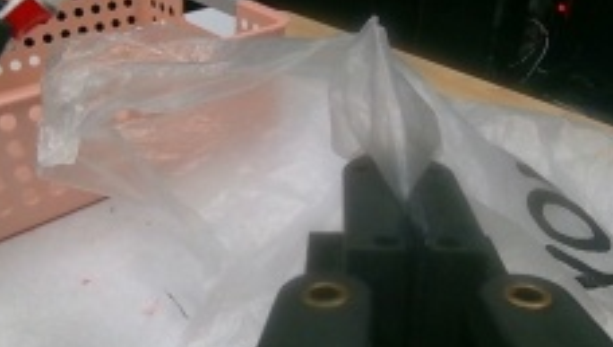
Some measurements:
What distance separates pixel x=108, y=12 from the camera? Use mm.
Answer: approx. 537 millimetres
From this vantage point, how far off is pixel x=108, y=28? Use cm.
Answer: approx. 54.1 centimetres
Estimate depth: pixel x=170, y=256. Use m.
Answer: approx. 0.319 metres
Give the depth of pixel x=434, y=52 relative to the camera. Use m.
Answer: approx. 1.735 metres
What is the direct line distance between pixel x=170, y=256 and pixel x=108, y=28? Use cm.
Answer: approx. 30.2 centimetres
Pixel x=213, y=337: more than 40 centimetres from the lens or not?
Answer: no
